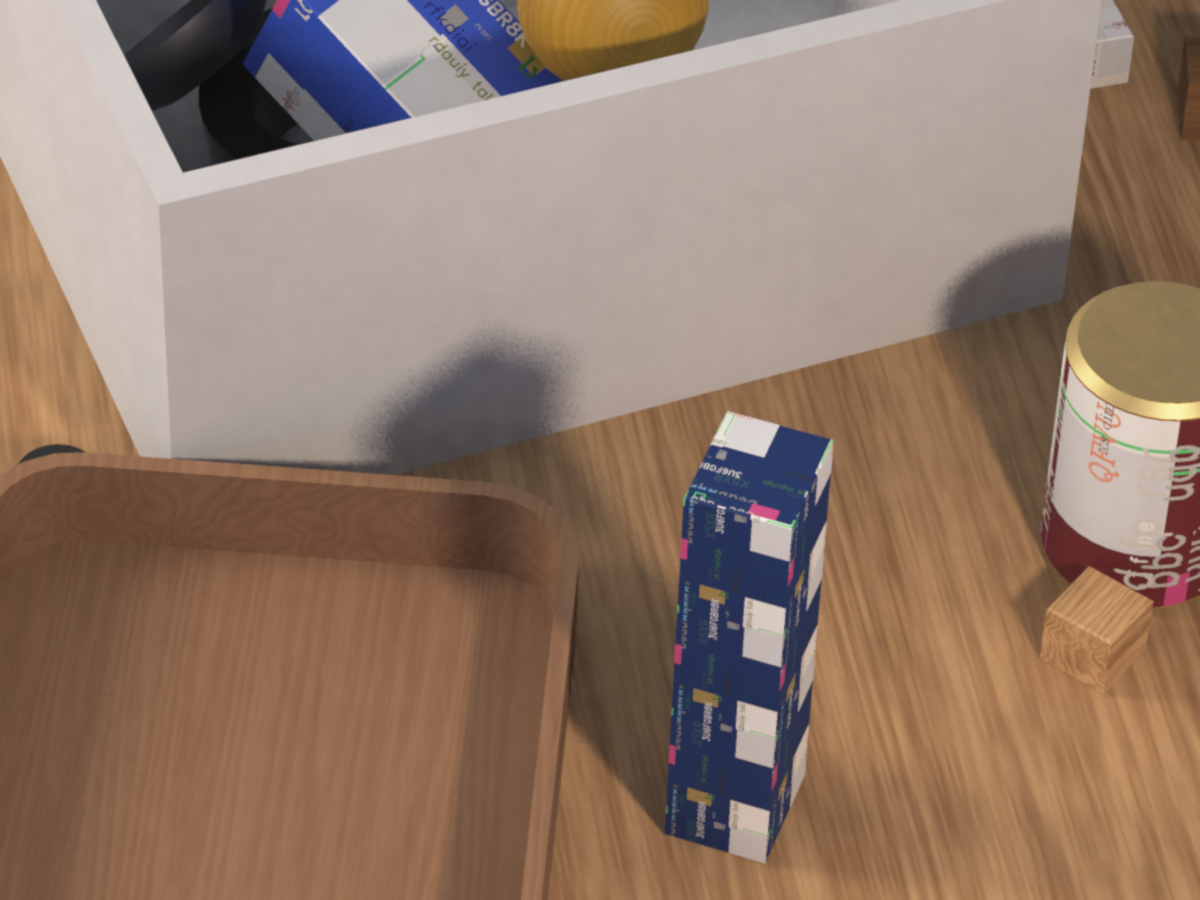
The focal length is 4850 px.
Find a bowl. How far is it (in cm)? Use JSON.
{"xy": [191, 47], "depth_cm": 192.1}
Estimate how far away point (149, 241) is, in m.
1.783
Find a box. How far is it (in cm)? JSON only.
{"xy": [746, 634], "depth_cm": 168.2}
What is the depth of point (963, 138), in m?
1.891
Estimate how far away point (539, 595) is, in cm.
185.0
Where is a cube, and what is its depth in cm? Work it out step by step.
Location: (1096, 629)
Edge pixels: (1070, 674), (1121, 584)
Apparent size = sqrt((1121 - 1070)**2 + (674 - 584)**2) = 103 px
Actual size ~ 3.9 cm
Depth = focal length * actual size / apparent size = 4850 * 3.9 / 103 = 183.6 cm
